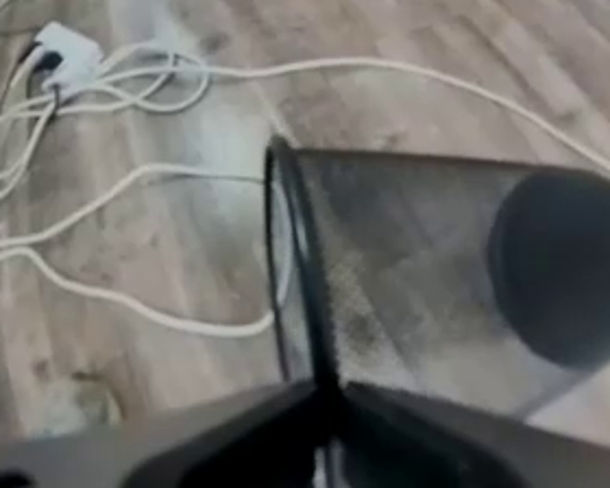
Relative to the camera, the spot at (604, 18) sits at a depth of 45.4 centimeters.
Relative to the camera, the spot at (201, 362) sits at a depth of 35.3 centimeters.
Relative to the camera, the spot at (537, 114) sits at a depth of 40.2 centimeters.
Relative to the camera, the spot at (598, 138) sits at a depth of 38.4 centimeters.
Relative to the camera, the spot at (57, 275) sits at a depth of 39.6 centimeters.
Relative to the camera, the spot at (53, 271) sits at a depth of 39.8 centimeters.
